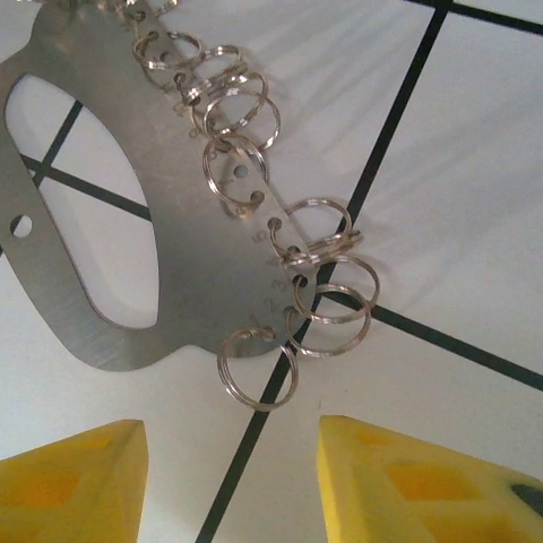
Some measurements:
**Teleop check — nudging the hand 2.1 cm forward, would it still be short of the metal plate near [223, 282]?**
yes

